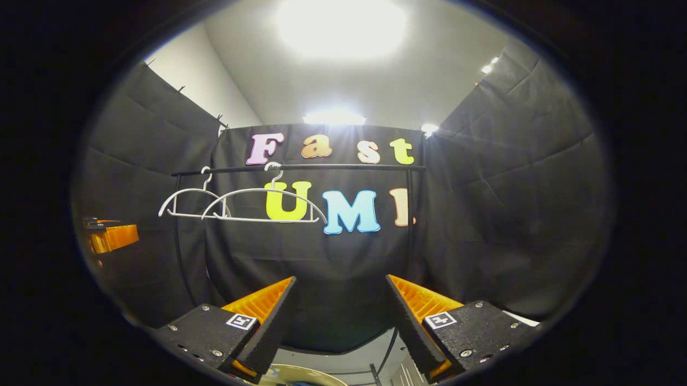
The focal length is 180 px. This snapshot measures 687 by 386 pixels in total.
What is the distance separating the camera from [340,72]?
5.656 ft

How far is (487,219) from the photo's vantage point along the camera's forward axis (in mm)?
606

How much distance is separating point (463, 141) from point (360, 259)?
3.279 feet

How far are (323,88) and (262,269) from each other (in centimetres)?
245.0

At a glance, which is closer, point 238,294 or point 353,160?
point 238,294

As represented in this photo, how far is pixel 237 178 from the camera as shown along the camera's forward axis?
1.098 m

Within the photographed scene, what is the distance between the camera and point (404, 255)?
1.038 metres

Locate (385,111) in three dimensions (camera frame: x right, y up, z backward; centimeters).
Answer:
(67.4, 148.8, -252.0)

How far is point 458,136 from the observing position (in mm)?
854

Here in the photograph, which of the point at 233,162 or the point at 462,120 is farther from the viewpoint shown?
the point at 233,162

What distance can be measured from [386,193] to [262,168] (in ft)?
2.876

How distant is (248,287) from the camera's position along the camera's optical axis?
2.666ft

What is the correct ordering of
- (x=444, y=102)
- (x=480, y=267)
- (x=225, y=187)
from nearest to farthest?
1. (x=480, y=267)
2. (x=225, y=187)
3. (x=444, y=102)

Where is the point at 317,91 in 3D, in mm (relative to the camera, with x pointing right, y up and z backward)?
(-364, 1625, -2107)

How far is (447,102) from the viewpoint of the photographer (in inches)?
80.46

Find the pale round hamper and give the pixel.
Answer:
[314,374]

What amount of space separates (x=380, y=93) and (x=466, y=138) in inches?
72.64

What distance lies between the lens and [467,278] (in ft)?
2.018
